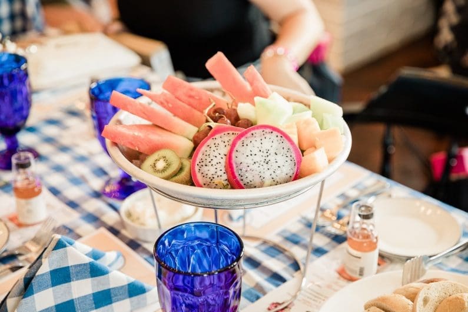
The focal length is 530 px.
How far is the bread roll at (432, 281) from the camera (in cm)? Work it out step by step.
Edges: (419, 282), (445, 278)
Real span ≈ 3.7 cm
Span in the image = √((445 − 419)² + (282 − 278)²) = 26 px
Depth = focal length × real span / span in the image = 530 × 3.7 / 26 = 75.4 cm
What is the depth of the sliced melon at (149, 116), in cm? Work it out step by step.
Edges: (111, 95), (194, 134)
Real span ≈ 14.6 cm
Span in the image = √((194 − 111)² + (134 − 95)²) = 92 px
Depth = focal length × real span / span in the image = 530 × 14.6 / 92 = 84.1 cm
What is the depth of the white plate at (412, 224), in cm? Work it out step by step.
Edges: (375, 227), (461, 227)
Real span ≈ 16.3 cm
Span in the image = 461 − 375 = 86 px
Depth = focal length × real span / span in the image = 530 × 16.3 / 86 = 100.5 cm
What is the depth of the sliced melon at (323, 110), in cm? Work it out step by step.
Edges: (310, 109), (342, 109)
Real span ≈ 5.2 cm
Span in the image = 342 − 310 = 32 px
Depth = focal length × real span / span in the image = 530 × 5.2 / 32 = 86.1 cm
